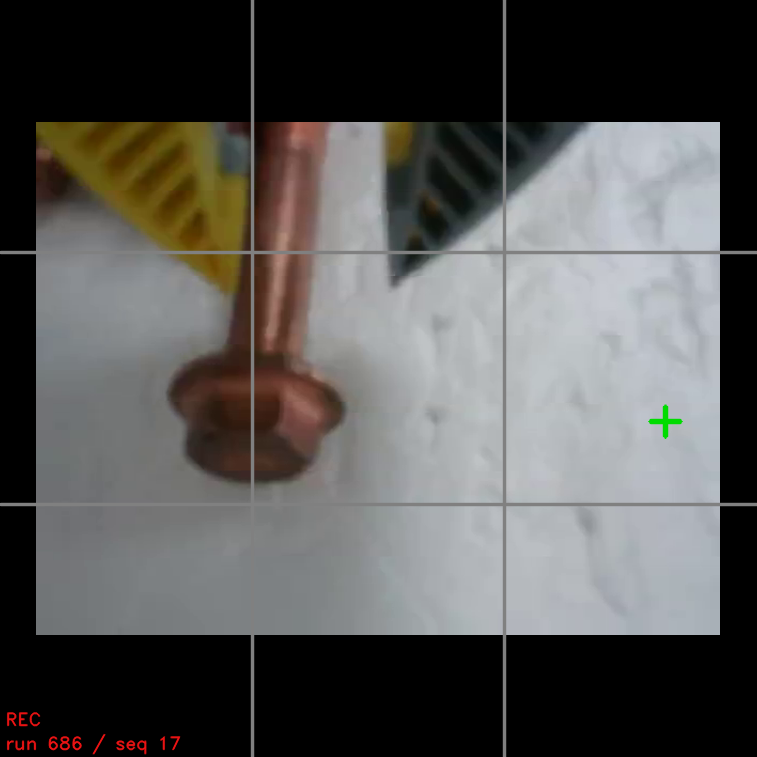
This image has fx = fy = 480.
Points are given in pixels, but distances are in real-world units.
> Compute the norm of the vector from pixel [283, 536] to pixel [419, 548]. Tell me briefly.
Straight-line distance, pixel [283, 536] to pixel [419, 548]: 4.1 centimetres.
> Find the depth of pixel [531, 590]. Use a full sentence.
Along the camera's viewing axis, pixel [531, 590] is 15.3 centimetres out.
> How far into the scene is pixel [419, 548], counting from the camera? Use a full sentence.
Along the camera's viewing axis, pixel [419, 548] is 14.8 centimetres out.
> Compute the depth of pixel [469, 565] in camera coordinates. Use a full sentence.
Seen from the camera, pixel [469, 565] lies at a depth of 15.0 centimetres.
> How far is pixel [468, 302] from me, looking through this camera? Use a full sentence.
From the lens, pixel [468, 302] is about 12.2 centimetres away.
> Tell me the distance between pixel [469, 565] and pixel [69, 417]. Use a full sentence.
The real-world distance between pixel [469, 565] and pixel [69, 417] is approximately 12.3 centimetres.
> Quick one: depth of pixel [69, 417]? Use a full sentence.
Looking through the camera, pixel [69, 417] is about 13.2 centimetres away.
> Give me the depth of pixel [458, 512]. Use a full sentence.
The scene depth at pixel [458, 512] is 14.4 centimetres.
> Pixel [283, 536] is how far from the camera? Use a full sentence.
From the lens, pixel [283, 536] is about 14.4 centimetres away.
